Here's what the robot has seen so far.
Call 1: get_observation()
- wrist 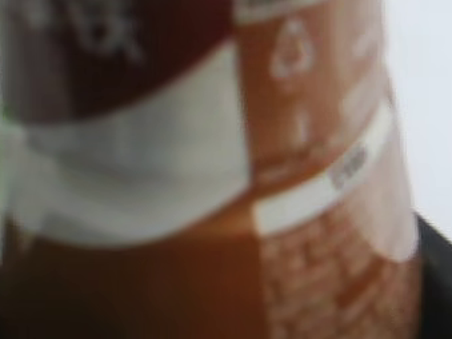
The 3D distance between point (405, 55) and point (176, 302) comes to 407 mm.
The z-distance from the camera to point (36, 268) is 73 mm.
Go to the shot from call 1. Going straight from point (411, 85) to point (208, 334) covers 402 mm.
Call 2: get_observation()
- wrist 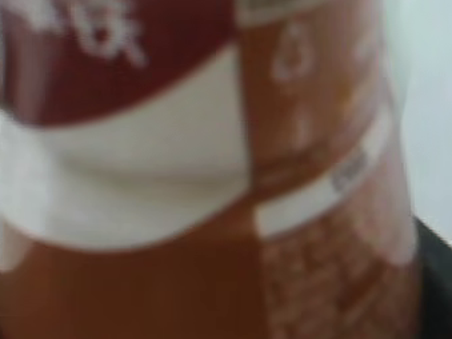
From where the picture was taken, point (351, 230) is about 72 mm away.
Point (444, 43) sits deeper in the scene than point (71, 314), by 333 mm.
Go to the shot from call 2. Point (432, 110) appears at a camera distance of 435 mm.
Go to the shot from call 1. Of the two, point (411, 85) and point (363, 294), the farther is point (411, 85).
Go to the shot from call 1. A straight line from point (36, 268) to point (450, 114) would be 406 mm long.
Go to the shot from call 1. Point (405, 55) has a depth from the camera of 442 mm.
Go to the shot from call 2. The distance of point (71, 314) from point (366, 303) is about 32 mm.
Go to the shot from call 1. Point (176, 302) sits 66 mm from the camera.
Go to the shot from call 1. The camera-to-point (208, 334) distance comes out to 66 mm.
